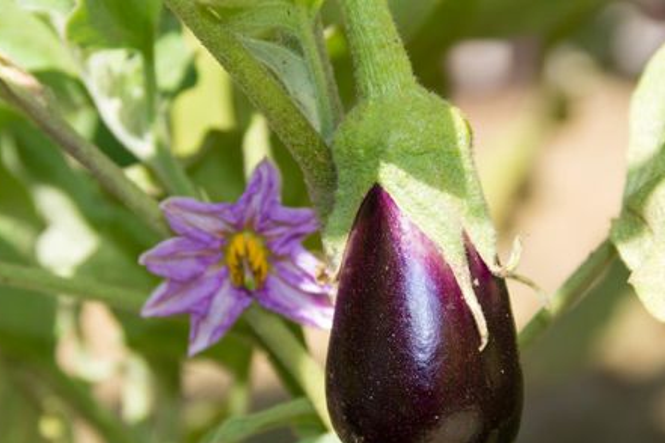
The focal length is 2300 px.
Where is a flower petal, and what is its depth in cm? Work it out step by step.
Position in the image: (184, 294)
Edge pixels: (142, 312), (226, 276)
Apparent span = √((226 - 142)² + (312 - 276)²) = 91 px
Physical span ≈ 2.7 cm
Distance = focal length × physical span / apparent span = 2300 × 2.7 / 91 = 68.2 cm
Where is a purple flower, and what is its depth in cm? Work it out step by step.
Position in the image: (237, 261)
Edge pixels: (150, 271), (311, 253)
Apparent span = √((311 - 150)² + (271 - 253)²) = 162 px
Physical span ≈ 4.8 cm
Distance = focal length × physical span / apparent span = 2300 × 4.8 / 162 = 68.1 cm
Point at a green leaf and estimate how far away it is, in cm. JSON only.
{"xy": [255, 424], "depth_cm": 64.8}
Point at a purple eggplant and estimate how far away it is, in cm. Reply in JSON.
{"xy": [419, 357], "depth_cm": 57.4}
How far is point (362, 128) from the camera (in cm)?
58.4
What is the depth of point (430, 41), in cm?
89.7
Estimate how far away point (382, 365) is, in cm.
57.6
